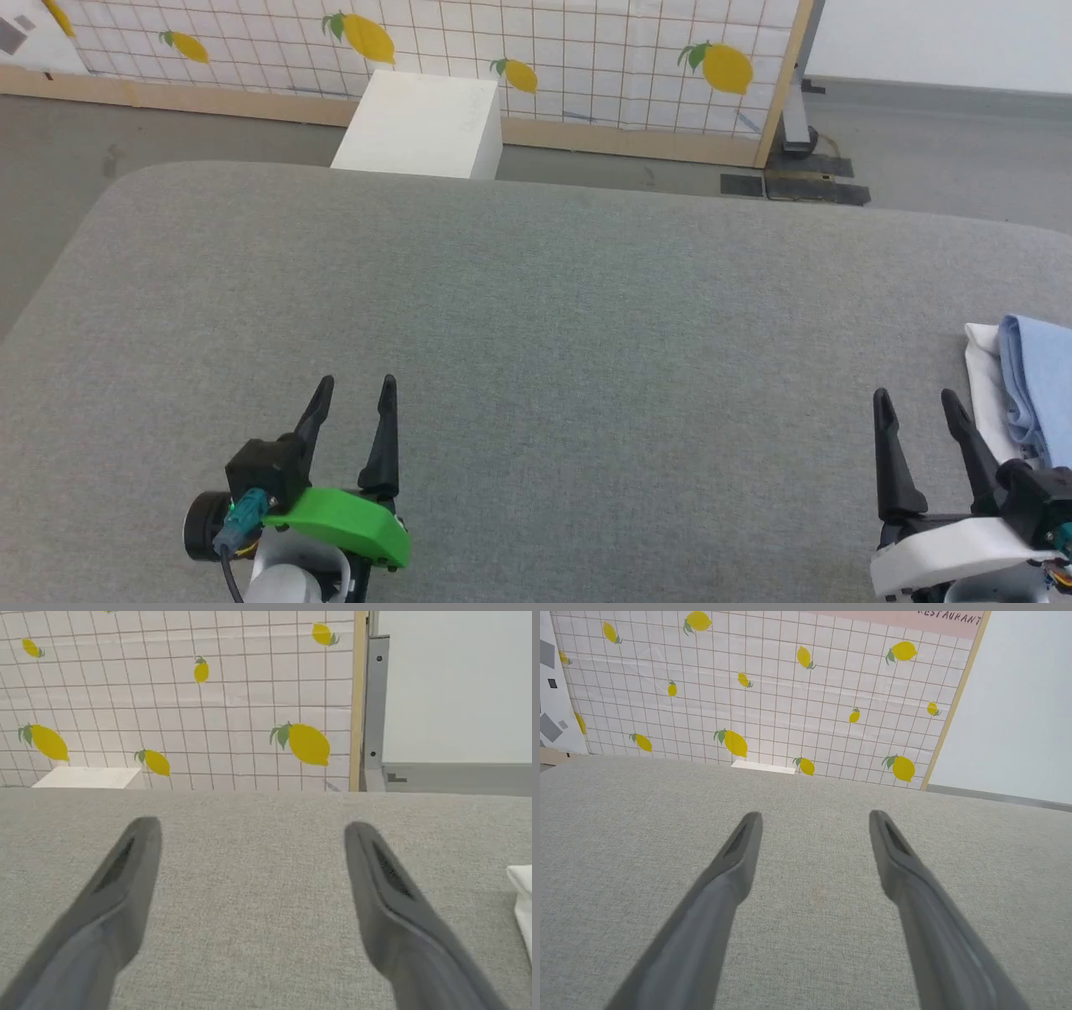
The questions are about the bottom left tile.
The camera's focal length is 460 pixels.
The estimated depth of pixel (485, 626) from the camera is 0.856 metres.
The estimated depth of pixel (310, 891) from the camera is 0.302 metres.
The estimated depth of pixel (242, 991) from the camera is 0.241 metres.
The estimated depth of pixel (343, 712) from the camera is 0.803 metres.
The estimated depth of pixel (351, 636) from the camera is 0.736 metres.
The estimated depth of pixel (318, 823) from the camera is 0.368 metres.
